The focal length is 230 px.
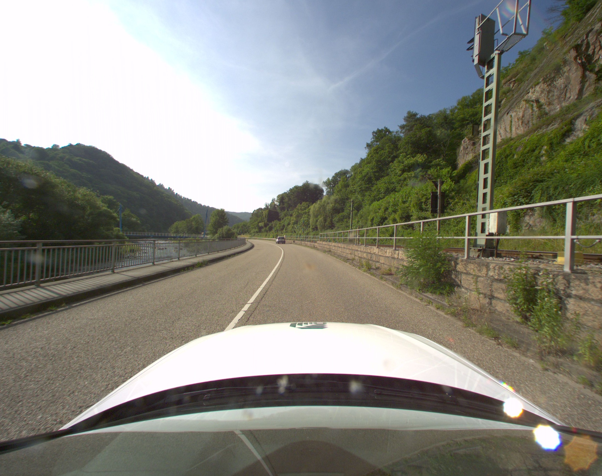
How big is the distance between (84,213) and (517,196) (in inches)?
2638

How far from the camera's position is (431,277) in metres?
5.90

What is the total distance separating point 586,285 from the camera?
2911 mm

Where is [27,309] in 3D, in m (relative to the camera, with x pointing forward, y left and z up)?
(4.55, 5.61, -1.45)

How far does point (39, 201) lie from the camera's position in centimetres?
4042

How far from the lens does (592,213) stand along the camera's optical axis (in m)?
9.81

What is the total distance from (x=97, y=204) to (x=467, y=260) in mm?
77113

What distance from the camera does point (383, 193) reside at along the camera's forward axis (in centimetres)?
4695

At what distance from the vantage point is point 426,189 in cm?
2534

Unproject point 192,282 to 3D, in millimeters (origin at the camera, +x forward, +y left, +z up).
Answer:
(7604, 3813, -1527)

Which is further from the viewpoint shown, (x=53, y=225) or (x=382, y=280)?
(x=53, y=225)

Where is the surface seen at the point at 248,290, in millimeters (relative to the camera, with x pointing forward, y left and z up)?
(6426, 1608, -1526)

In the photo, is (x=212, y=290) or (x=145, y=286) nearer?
(x=212, y=290)

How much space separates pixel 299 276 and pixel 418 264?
13.8 feet

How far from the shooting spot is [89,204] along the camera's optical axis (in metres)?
54.0

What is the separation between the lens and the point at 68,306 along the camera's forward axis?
16.2ft

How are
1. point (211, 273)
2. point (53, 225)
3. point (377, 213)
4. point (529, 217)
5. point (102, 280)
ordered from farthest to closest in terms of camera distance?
point (53, 225)
point (377, 213)
point (529, 217)
point (211, 273)
point (102, 280)

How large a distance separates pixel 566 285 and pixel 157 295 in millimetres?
7996

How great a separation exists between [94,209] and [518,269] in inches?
2987

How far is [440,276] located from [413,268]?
1583 millimetres

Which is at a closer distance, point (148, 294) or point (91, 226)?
point (148, 294)

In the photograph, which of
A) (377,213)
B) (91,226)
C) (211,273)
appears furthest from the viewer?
(91,226)

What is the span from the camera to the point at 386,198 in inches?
1505
